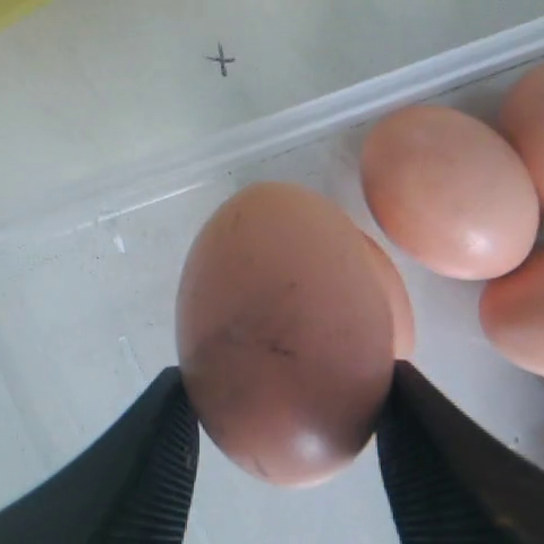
How much is the width of the brown egg at (286, 325)? (in cm) 4.2
What is the distance between the camera and the small drawn cross? (in cm) 18.3
